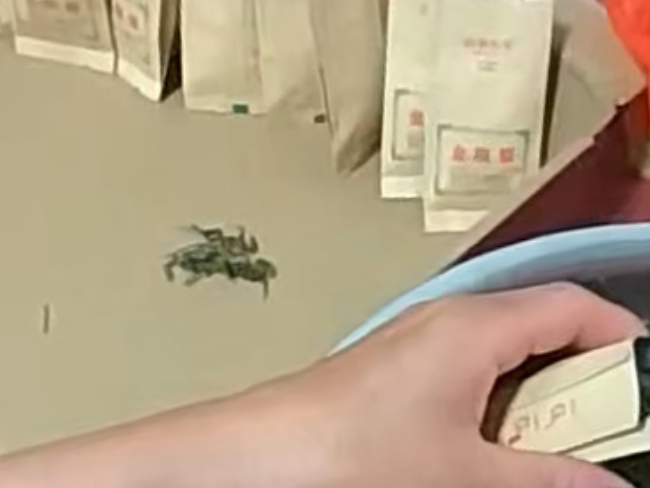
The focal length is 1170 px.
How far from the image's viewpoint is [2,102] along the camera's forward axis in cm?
59.1

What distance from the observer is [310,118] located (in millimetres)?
582

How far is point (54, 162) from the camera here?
1.879 ft

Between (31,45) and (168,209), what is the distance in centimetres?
12.1

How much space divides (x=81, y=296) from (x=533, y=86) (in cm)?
21.9

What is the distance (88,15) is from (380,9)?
0.146m

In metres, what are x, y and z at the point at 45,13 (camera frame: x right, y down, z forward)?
(-0.133, -0.108, 0.579)

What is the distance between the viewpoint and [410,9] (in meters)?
0.520

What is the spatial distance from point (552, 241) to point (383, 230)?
13.6 cm

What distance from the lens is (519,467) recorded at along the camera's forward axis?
337 mm

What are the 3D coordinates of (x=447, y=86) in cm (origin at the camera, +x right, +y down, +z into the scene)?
(5.4, -6.9, 52.7)

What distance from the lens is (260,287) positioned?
0.536 meters

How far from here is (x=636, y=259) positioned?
1.418ft

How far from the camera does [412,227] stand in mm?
551

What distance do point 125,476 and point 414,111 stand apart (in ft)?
0.847

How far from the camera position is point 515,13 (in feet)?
1.636

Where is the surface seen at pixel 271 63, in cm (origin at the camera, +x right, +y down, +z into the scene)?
(-2.4, -8.3, 55.9)

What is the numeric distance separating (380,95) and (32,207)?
0.170 m
